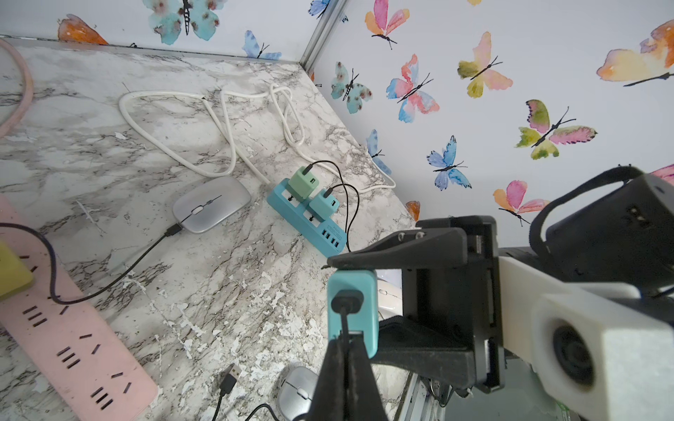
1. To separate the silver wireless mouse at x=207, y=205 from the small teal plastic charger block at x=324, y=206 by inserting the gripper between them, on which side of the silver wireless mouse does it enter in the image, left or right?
Right.
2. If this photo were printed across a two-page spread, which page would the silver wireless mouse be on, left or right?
Left.
